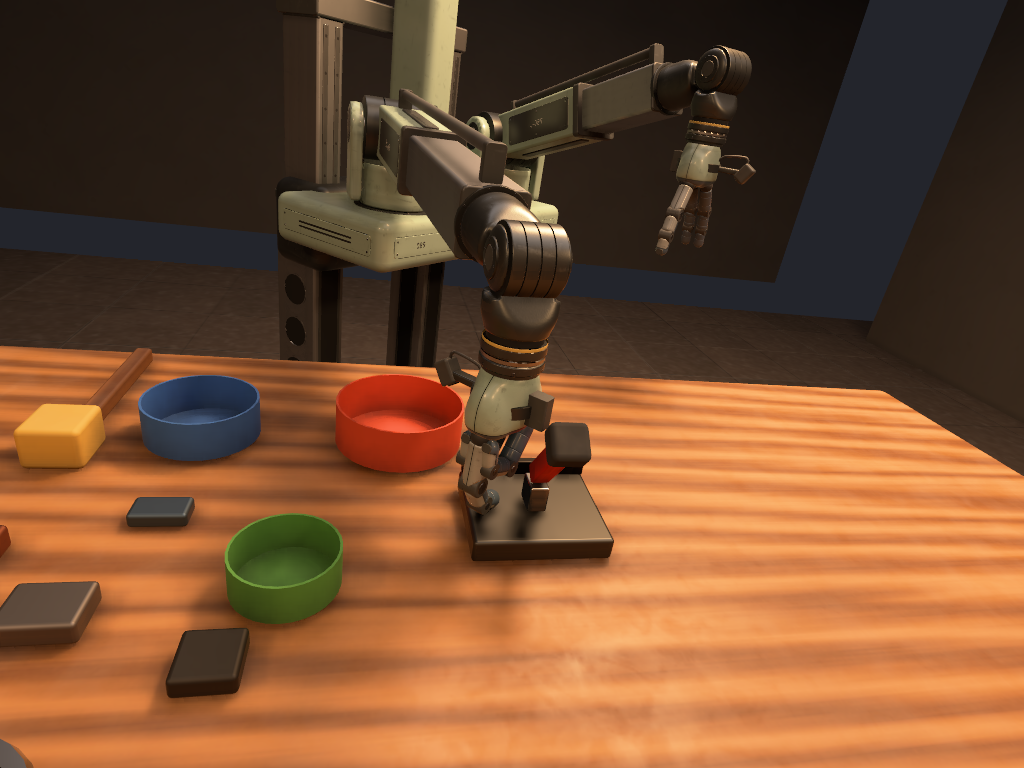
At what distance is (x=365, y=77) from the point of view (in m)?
4.281

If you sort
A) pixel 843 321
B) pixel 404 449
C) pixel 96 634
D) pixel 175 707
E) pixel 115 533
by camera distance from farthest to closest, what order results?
pixel 843 321 > pixel 404 449 > pixel 115 533 > pixel 96 634 > pixel 175 707

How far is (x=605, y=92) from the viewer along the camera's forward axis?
1014 millimetres

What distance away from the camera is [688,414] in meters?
0.923

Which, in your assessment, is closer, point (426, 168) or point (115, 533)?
point (115, 533)

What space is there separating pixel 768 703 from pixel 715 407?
555 millimetres

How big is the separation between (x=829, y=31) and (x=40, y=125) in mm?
5859

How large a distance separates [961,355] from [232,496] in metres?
4.247

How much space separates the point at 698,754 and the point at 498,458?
0.899ft

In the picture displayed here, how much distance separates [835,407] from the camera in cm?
103.6

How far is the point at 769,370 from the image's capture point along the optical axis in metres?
3.428

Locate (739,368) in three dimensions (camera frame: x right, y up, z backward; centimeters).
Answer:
(128.9, 8.8, -338.6)

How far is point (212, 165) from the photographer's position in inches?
170.78

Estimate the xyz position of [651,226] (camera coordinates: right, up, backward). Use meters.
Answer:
(1.212, 1.369, -5.193)

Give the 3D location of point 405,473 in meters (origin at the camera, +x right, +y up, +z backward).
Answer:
(-0.120, -0.101, -0.673)

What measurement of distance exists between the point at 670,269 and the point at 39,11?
489.2 cm

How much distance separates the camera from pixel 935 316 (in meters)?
3.778

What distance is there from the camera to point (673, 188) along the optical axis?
5.082m

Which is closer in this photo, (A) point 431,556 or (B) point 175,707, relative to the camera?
(B) point 175,707

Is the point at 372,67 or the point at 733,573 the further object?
the point at 372,67

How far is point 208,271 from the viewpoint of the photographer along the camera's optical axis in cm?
358.5

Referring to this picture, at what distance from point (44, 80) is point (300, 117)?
13.600 feet

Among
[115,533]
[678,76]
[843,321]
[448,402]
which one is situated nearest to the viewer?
[115,533]
